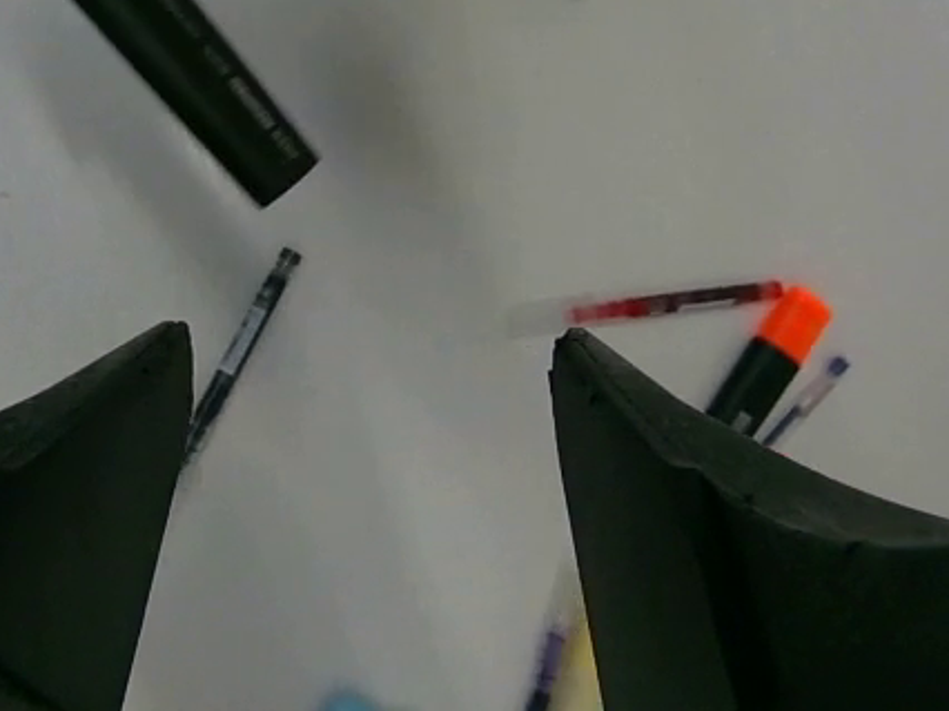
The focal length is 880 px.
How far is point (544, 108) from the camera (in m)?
0.407
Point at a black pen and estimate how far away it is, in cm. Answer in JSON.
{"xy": [277, 281], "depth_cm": 36.9}
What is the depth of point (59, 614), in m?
0.094
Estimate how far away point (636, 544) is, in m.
0.095
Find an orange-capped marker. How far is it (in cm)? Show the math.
Pixel: (796, 322)
Edge pixels: (747, 344), (794, 374)
Apparent span = sqrt((794 - 747)**2 + (374 - 344)**2) = 56 px
Real span ~ 2.6 cm
Distance from the camera = focal length * real span / apparent span = 880 * 2.6 / 56 = 40.9 cm
